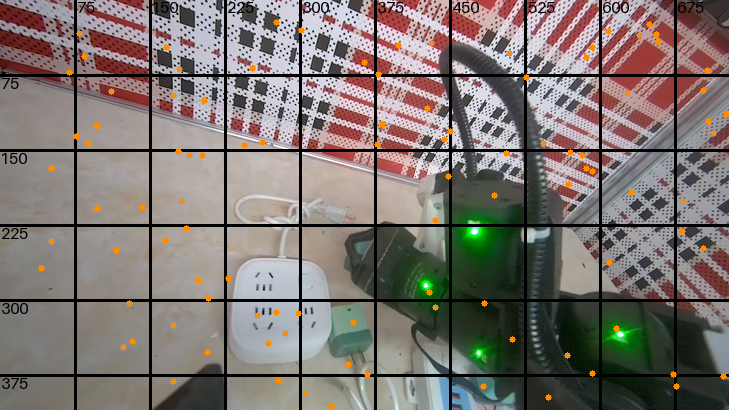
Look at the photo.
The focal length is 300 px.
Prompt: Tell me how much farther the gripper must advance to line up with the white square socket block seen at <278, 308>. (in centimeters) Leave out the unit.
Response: 16.7

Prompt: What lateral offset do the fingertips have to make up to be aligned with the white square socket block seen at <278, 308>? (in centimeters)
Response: 8.9 to the left

